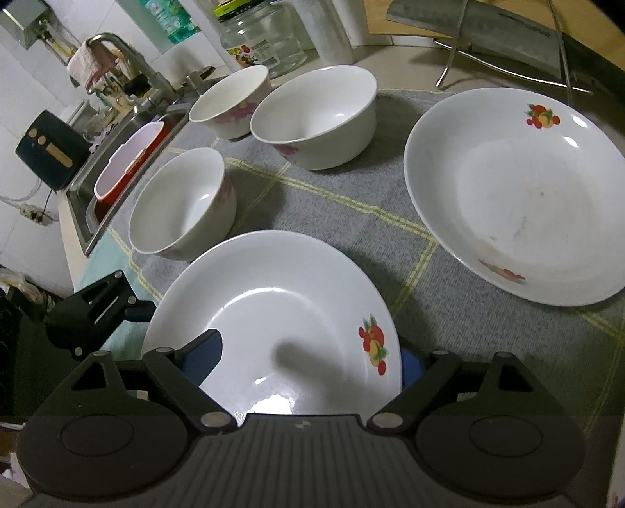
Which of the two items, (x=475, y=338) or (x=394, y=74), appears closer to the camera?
(x=475, y=338)

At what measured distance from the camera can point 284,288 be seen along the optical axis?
17.1 cm

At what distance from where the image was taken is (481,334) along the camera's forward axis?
13.4cm

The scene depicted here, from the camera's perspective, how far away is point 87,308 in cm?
17.8

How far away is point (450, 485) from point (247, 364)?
15.1 cm

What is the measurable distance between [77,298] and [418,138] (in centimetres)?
28.2

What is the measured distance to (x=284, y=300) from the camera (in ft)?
0.561

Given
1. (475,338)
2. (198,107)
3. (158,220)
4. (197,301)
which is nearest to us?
(475,338)

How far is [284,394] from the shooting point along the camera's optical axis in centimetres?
14.7

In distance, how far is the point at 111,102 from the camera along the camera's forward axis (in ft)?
2.811

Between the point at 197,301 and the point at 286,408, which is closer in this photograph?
the point at 286,408

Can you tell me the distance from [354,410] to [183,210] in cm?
24.4

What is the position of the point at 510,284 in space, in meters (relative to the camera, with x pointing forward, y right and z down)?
(0.112, 0.099, 0.008)

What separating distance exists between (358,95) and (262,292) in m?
0.179

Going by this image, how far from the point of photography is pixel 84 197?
687 mm

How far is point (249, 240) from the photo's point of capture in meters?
0.172

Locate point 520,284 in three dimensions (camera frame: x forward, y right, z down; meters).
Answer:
(0.115, 0.108, 0.009)

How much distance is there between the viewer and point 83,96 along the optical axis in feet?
3.017

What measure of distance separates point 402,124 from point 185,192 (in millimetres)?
214

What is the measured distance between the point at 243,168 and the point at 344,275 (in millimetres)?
193

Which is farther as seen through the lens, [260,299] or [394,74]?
[394,74]

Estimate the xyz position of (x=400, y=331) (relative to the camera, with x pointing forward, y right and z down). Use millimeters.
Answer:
(155, 55, 36)

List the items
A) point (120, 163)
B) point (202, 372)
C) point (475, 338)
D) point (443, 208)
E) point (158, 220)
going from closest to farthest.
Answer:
1. point (202, 372)
2. point (475, 338)
3. point (443, 208)
4. point (158, 220)
5. point (120, 163)
